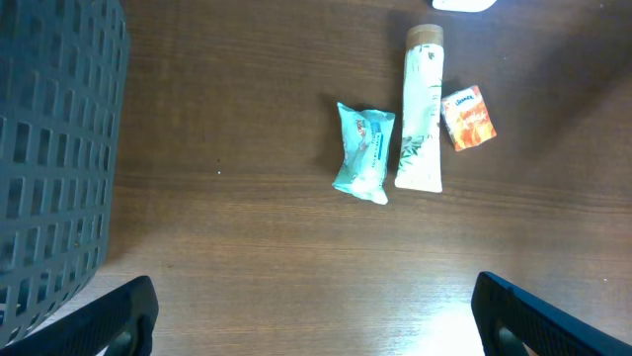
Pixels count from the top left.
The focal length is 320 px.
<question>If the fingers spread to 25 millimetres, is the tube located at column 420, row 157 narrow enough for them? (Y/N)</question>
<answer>N</answer>
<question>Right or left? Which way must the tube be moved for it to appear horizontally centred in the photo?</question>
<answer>left</answer>
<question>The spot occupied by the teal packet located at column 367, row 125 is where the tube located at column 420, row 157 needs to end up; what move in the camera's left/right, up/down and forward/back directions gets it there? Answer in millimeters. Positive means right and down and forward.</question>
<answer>[-65, -40, +0]</answer>
